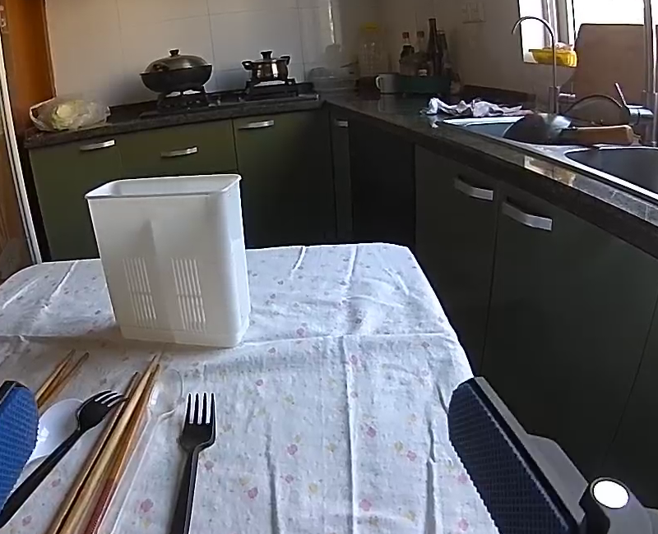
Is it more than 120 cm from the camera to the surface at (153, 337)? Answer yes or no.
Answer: No
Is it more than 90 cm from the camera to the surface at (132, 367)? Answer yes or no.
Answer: No
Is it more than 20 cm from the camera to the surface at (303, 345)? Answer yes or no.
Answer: Yes
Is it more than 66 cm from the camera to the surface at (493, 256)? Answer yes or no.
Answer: Yes
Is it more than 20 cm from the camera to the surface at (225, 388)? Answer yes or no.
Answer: Yes
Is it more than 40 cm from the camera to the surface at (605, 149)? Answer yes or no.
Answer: Yes
